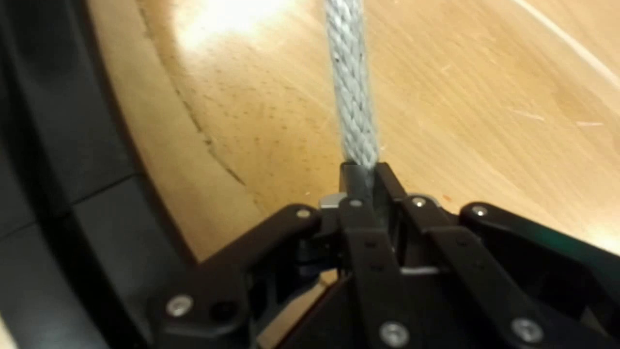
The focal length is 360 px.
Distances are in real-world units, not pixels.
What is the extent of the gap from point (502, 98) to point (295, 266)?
199mm

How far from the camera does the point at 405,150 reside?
23.2 cm

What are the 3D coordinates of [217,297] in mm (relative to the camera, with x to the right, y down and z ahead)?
(-22, 29, 84)

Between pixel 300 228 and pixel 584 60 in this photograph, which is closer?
pixel 300 228

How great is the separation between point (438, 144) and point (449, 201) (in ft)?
0.124

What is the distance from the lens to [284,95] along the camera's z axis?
0.235 meters

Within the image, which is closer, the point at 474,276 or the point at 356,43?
the point at 474,276

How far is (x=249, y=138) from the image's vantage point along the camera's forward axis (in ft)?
0.749

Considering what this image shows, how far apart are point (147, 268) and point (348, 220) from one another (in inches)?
3.42

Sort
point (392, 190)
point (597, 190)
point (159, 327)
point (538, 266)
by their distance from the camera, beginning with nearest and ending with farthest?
point (159, 327)
point (538, 266)
point (392, 190)
point (597, 190)

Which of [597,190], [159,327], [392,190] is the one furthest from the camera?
[597,190]

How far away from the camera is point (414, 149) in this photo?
23.2cm

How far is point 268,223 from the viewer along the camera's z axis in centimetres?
11.4

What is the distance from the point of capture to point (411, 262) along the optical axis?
0.395ft

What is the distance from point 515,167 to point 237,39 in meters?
0.204

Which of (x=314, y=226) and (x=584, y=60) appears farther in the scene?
(x=584, y=60)

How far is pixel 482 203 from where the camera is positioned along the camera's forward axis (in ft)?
0.406

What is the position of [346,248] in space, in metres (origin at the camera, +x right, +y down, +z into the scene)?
(0.010, 0.020, 0.096)

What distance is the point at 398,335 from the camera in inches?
2.63

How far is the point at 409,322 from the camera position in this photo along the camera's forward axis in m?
0.069

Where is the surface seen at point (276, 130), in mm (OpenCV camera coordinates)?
(-22, -29, 231)

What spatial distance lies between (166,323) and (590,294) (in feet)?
0.338

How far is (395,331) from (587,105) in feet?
0.855
